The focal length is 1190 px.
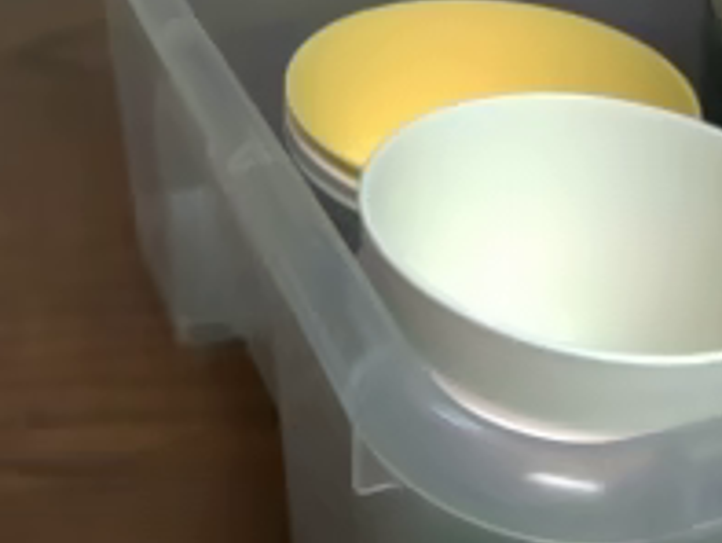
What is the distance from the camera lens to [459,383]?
193 mm

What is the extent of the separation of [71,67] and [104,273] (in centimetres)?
15.0

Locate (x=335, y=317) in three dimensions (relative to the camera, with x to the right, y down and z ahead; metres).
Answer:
(-0.005, 0.007, 0.180)

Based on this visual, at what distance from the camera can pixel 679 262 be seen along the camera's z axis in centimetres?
22.8

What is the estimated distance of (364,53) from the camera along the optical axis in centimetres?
38.0

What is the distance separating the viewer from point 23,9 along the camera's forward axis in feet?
1.794

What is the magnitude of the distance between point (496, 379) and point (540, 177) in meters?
0.059

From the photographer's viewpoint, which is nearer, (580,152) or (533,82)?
(580,152)

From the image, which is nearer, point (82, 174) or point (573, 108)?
point (573, 108)

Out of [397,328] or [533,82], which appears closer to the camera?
[397,328]

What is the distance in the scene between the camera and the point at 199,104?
22.6 centimetres

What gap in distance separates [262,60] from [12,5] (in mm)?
191

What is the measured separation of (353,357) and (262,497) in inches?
6.37

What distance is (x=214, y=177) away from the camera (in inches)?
8.48

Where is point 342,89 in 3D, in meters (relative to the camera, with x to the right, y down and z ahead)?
(-0.007, -0.056, 0.365)

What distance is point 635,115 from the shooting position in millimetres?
232

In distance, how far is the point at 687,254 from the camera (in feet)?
0.744

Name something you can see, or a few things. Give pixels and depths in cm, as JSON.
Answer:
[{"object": "bin wall", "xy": [210, 119], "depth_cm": 22.2}]
